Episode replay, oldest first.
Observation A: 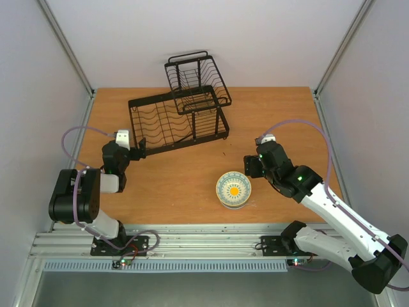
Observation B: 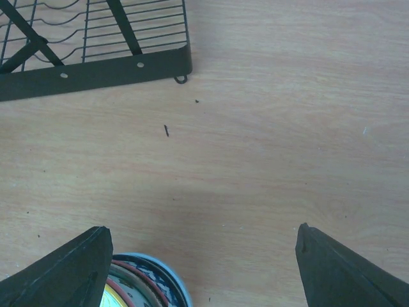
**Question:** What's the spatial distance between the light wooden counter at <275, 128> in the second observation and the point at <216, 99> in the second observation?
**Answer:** 86 millimeters

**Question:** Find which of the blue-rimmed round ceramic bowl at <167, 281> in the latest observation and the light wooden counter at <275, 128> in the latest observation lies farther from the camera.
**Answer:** The light wooden counter

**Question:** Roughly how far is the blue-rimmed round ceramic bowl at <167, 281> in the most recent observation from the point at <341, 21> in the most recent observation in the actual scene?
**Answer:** 410 millimeters

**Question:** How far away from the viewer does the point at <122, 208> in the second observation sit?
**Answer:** 296 millimeters

